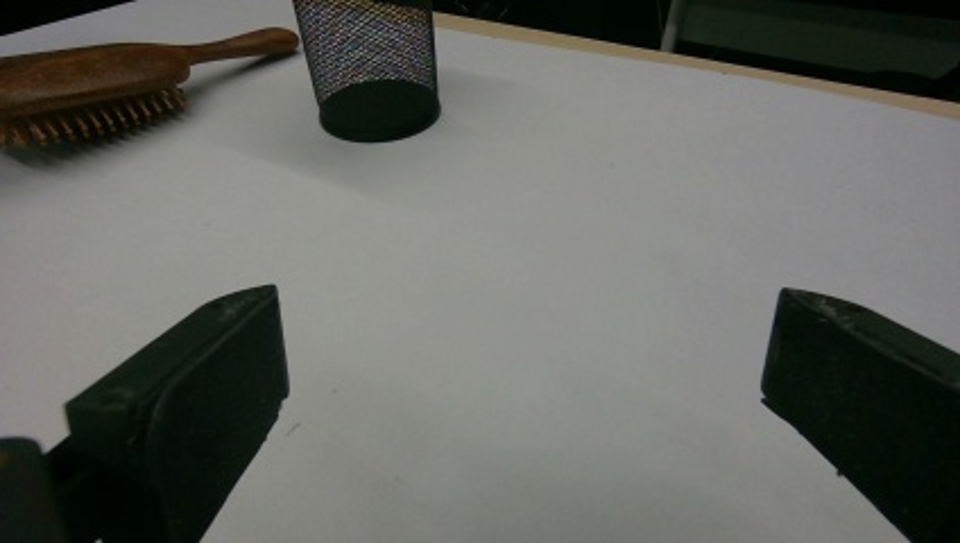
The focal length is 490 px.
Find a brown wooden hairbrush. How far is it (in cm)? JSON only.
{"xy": [82, 93], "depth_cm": 28.7}
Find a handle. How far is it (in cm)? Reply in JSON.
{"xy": [270, 39], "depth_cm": 40.3}
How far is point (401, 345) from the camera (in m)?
0.199
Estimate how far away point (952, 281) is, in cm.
22.1
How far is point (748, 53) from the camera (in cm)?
147.5
